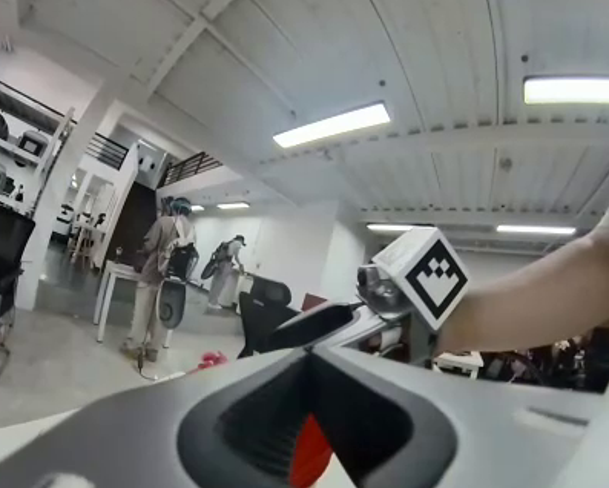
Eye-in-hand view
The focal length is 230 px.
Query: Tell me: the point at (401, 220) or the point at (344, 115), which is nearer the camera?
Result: That's the point at (344, 115).
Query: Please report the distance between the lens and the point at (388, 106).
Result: Somewhere near 196 centimetres.
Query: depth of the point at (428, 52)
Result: Roughly 130 centimetres.
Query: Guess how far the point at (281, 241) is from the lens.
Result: Roughly 460 centimetres from the viewpoint.
